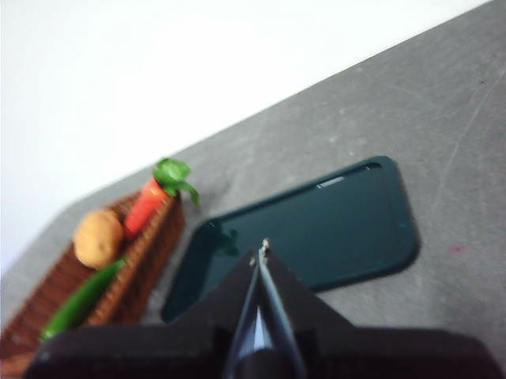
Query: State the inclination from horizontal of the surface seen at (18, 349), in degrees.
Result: 71 deg
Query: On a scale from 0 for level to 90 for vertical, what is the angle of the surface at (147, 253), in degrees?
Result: 61 deg
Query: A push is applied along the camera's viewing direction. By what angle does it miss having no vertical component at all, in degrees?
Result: 26 deg
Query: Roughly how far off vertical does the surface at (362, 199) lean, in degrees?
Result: 89 deg
